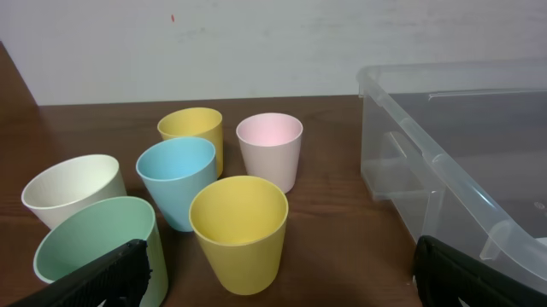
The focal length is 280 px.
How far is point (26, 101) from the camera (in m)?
0.58
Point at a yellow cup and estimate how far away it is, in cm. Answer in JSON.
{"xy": [240, 205], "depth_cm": 25.2}
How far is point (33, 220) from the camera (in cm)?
32.3
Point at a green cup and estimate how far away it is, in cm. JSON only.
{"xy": [116, 221], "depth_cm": 23.3}
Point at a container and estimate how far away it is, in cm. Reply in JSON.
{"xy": [455, 143], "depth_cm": 38.9}
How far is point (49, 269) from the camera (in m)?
0.19
